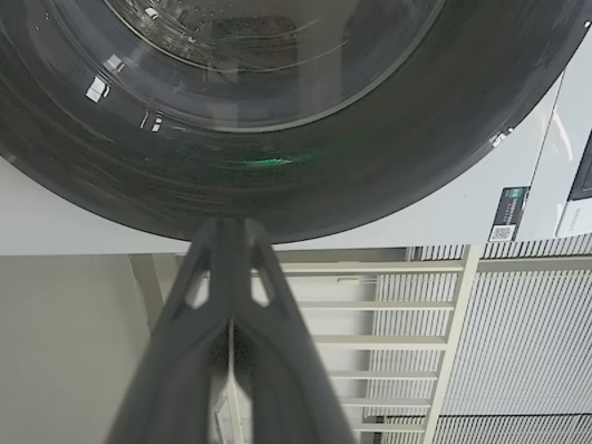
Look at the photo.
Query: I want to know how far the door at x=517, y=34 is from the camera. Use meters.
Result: 0.375 meters.
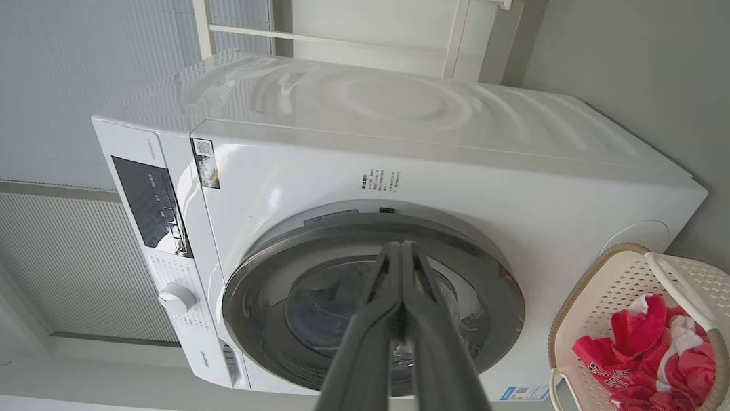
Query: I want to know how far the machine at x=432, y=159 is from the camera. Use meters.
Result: 0.409 meters.
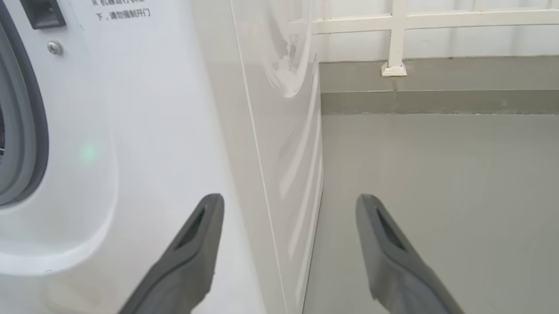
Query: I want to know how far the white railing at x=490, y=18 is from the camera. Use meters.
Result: 0.847 meters.
